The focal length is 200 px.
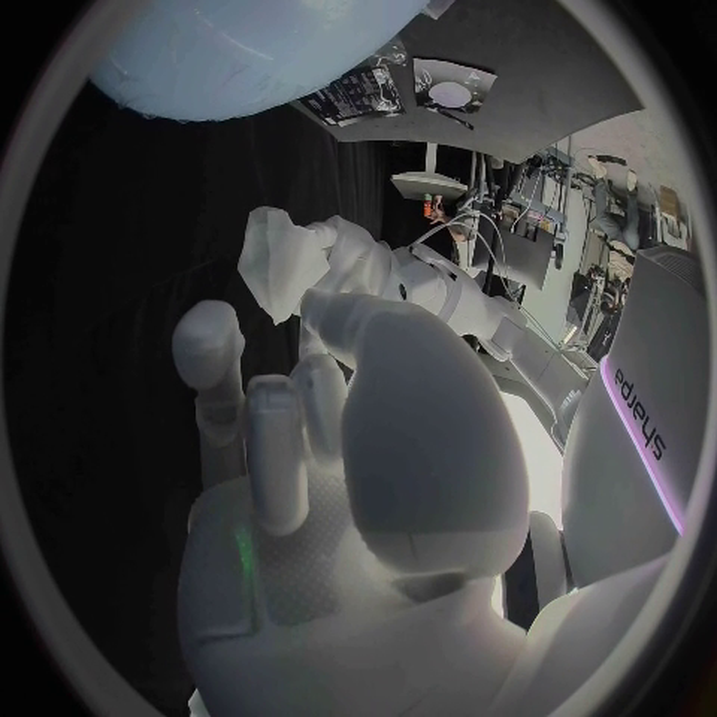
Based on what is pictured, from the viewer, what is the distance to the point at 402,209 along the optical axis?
1941 millimetres

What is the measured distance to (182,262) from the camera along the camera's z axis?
0.455m

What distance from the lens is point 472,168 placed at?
107.6 cm

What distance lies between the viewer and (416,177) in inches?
42.91

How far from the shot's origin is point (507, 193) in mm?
513

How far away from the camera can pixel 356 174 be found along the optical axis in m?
1.092

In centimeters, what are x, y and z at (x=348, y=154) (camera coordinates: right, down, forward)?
(-2.3, -94.6, 94.4)

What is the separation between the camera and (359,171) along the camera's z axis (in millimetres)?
1122

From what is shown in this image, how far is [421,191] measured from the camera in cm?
137.0

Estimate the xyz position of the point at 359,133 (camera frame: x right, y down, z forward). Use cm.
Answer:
(1.9, -53.8, 46.0)

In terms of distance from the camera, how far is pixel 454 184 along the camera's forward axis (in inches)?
42.97
